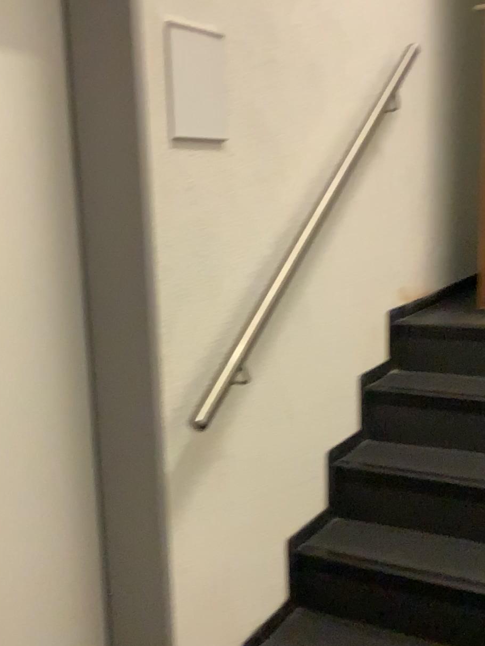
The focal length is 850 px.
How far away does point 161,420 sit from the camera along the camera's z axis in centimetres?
171

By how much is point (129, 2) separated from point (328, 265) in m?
1.11

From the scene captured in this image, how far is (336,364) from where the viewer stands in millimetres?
2560

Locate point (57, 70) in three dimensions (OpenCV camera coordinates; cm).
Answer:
(-35, -47, 159)

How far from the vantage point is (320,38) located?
7.64 ft

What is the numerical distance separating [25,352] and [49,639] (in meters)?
0.58

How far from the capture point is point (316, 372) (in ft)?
7.95

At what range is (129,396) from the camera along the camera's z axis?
5.37 ft

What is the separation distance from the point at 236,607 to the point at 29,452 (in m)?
0.78

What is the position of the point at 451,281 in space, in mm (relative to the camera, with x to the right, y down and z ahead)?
(843, -166, 3466)

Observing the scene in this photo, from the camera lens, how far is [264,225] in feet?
6.82

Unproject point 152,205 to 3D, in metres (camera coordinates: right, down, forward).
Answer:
(-0.17, -0.23, 1.63)

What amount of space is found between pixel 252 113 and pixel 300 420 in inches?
33.1

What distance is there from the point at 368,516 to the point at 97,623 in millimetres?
956

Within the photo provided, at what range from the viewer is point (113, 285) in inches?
62.8

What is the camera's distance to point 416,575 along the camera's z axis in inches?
83.0

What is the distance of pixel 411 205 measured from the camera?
10.2 ft
